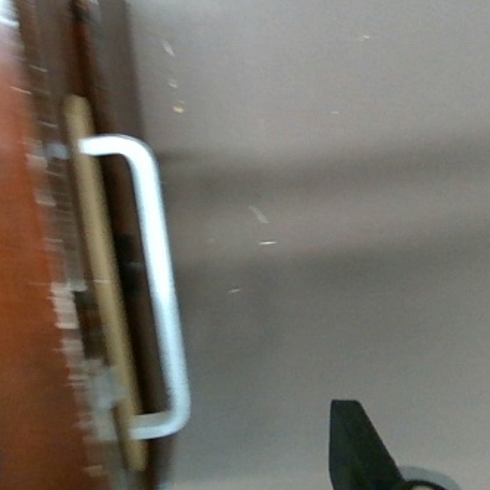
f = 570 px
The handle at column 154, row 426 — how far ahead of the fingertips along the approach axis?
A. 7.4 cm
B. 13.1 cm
B. 13.1 cm
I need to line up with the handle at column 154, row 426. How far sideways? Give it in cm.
left 1.4 cm
